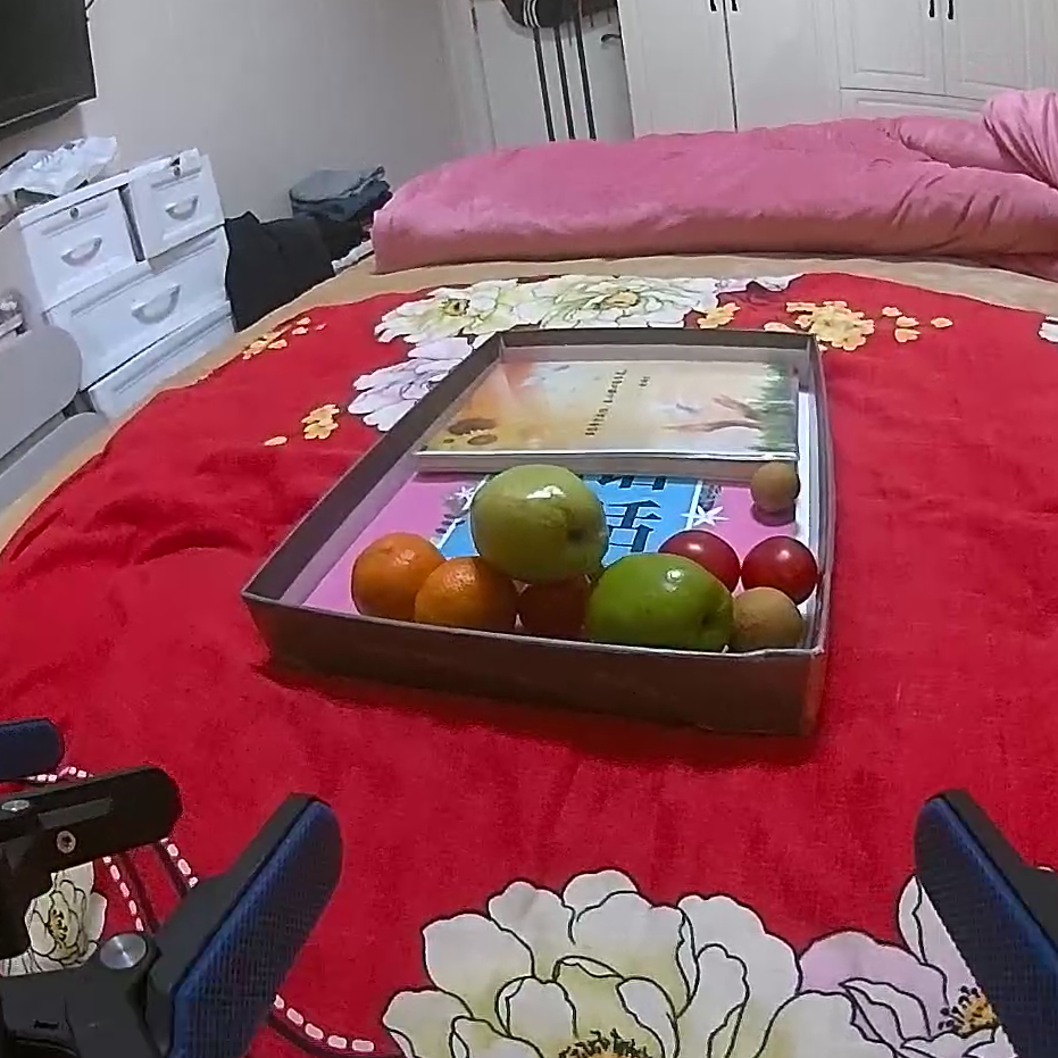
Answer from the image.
When handing tools across in bottom-to-top image order, which of the book or the darker green apple @ column 658, row 600 passes over last? -> the book
If a printer prints this photo starting from its top edge, which of the book or the darker green apple @ column 658, row 600 gets printed first? -> the book
